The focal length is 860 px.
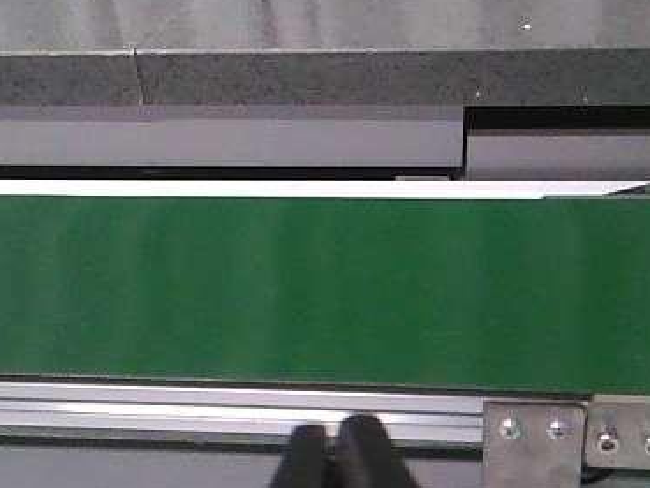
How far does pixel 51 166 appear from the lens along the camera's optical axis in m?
0.65

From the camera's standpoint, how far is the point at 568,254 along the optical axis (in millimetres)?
363

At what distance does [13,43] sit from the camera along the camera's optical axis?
0.61 metres

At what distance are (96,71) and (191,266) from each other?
0.860 ft

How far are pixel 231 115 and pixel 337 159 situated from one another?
0.260ft

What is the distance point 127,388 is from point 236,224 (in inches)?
4.69

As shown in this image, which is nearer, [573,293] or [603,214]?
[573,293]

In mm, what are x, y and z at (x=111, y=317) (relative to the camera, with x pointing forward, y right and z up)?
(345, -85, -29)

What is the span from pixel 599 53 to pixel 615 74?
1.7 cm

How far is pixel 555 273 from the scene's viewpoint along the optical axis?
35.0 cm

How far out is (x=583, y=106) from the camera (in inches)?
21.72

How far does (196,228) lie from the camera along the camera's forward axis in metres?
0.41

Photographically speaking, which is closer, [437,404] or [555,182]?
[437,404]

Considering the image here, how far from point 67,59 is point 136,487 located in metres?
0.33

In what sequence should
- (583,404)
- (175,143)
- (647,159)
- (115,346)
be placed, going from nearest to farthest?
(583,404) < (115,346) < (647,159) < (175,143)

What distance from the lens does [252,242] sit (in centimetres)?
39.1

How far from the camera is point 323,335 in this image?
1.065 ft

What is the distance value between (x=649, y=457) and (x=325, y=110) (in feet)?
1.17

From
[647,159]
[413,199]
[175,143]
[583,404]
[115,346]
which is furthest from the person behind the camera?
[175,143]

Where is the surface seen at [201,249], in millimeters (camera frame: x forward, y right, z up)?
(389, -56, -2)

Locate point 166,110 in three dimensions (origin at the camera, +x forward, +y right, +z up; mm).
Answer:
(611, -112, 94)

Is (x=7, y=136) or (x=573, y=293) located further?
(x=7, y=136)

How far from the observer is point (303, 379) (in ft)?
0.99
